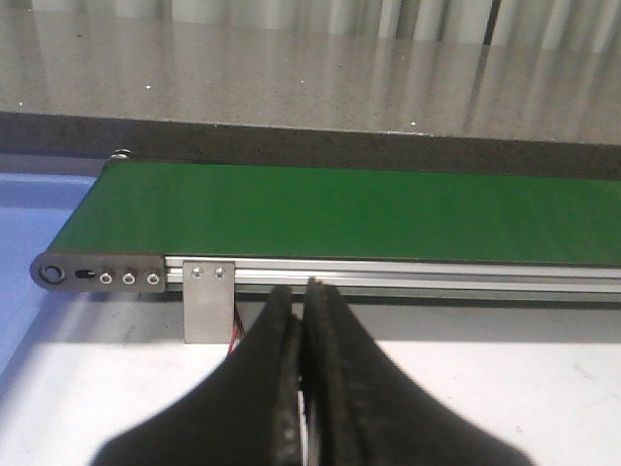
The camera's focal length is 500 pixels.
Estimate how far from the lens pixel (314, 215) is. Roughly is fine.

That's 38 cm.

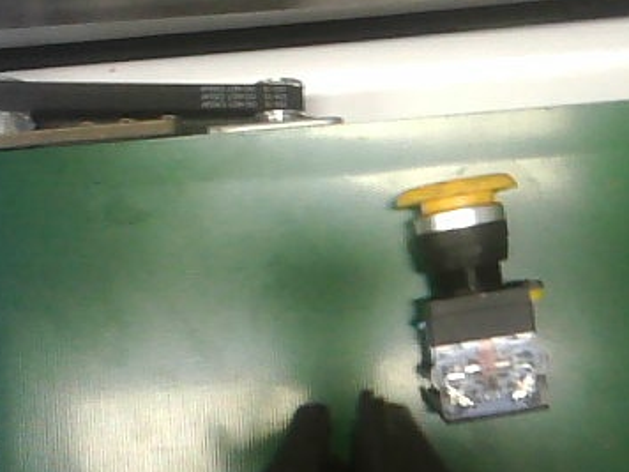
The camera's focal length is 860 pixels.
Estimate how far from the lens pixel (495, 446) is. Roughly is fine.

That's 28 cm.

